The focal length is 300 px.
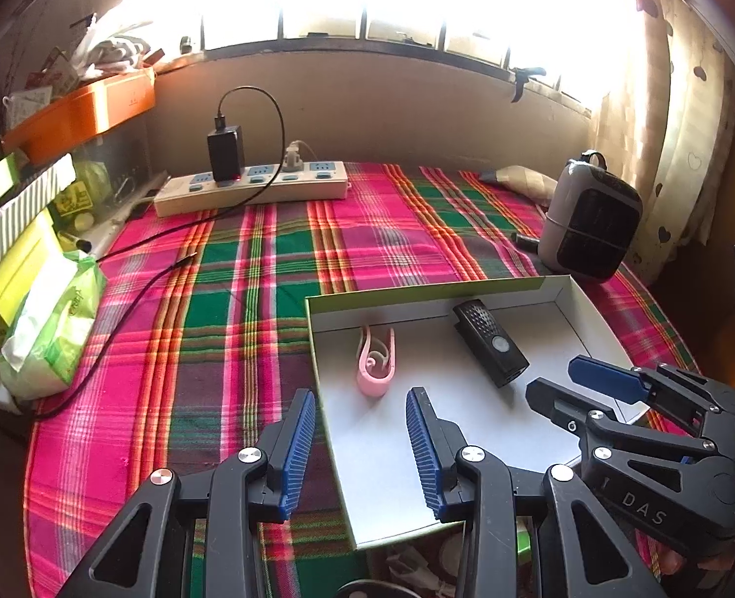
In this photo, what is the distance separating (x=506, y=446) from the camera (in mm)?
159

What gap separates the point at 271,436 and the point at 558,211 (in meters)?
0.316

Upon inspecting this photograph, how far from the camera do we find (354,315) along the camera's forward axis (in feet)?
0.679

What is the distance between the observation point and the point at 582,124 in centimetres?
47.9

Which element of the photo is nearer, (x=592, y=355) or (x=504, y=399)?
(x=504, y=399)

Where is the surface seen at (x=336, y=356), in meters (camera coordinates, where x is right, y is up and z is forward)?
(-0.020, -0.038, 0.196)

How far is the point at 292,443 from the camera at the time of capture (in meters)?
0.081

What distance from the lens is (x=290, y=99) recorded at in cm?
42.2

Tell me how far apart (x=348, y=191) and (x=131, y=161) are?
377mm

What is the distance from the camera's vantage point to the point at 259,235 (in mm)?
291

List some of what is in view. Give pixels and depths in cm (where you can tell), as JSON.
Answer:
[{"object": "grey heater", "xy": [588, 215], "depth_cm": 24.1}, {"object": "tissue pack", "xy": [48, 329]}, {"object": "white power strip", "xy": [250, 186], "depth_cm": 32.5}, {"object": "orange tray", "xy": [83, 112]}, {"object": "pink clip", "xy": [376, 363], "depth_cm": 18.6}]

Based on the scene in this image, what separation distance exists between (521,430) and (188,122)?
613 mm

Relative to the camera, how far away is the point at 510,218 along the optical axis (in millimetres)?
385

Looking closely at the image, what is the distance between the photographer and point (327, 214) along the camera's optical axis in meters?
0.329

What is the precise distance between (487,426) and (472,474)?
0.116 metres

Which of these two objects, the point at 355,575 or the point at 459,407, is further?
the point at 459,407

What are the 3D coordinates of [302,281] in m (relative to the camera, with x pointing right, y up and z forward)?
(-0.053, 0.015, 0.246)

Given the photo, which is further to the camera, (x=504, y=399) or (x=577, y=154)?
(x=577, y=154)
